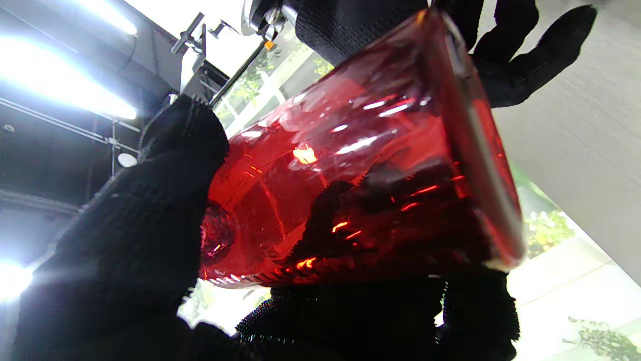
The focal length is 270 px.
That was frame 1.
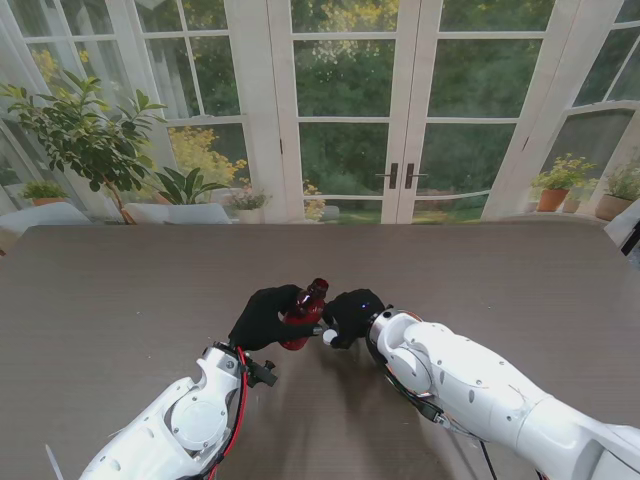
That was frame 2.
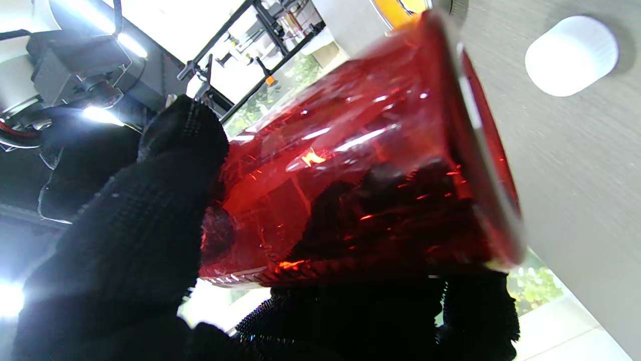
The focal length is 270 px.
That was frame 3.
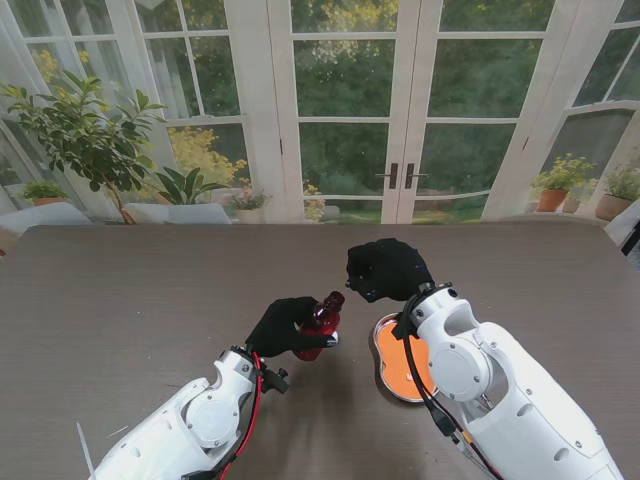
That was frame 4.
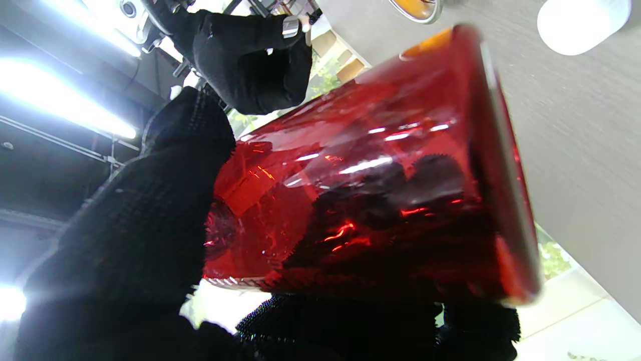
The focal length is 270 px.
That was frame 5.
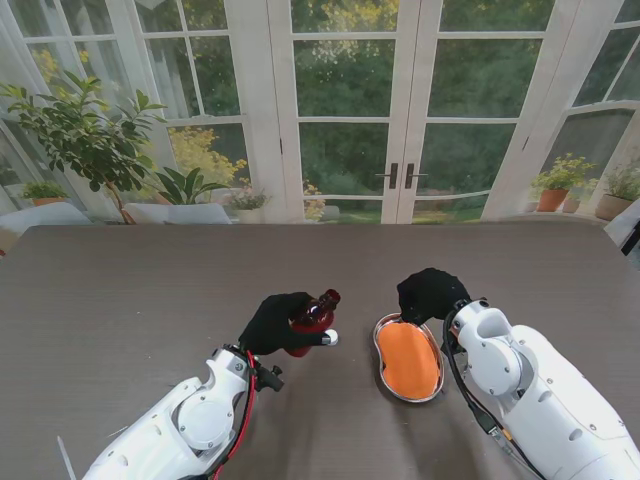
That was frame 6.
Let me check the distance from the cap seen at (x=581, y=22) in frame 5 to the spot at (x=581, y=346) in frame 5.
41.4 cm
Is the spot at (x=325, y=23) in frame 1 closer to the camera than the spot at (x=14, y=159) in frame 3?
yep
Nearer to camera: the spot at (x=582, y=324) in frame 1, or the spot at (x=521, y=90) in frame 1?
the spot at (x=521, y=90) in frame 1
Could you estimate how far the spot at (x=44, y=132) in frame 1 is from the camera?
230.8 cm
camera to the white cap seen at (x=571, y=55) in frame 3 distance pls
11.8 cm
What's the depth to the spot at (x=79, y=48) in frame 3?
14.3 cm
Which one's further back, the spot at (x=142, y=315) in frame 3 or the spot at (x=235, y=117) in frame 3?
the spot at (x=235, y=117) in frame 3
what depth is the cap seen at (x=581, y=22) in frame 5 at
12.2 cm
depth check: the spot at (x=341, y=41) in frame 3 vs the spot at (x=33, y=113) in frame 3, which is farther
the spot at (x=341, y=41) in frame 3
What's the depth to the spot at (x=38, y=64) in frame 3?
14.3 cm
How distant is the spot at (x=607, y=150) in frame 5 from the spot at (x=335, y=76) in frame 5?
76.2 cm
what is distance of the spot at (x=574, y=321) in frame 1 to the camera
35.2 cm
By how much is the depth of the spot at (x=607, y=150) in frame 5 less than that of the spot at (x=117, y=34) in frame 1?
295.6 cm
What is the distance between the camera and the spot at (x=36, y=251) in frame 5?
199.9 cm
